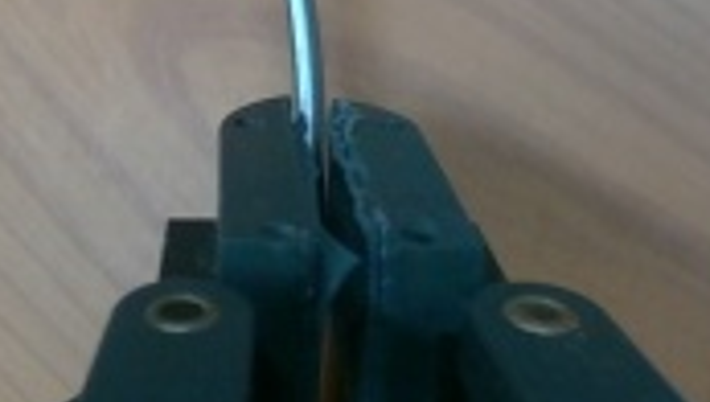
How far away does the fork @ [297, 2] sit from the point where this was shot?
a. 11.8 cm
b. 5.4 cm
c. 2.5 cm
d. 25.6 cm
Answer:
a
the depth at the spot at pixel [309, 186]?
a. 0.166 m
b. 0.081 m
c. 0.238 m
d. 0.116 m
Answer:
b
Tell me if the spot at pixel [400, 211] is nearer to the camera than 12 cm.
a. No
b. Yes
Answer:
b
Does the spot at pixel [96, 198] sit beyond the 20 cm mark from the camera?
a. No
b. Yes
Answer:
a
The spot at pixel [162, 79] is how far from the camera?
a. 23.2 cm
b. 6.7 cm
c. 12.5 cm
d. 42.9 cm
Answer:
c
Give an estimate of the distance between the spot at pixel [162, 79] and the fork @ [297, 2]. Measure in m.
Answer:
0.023 m
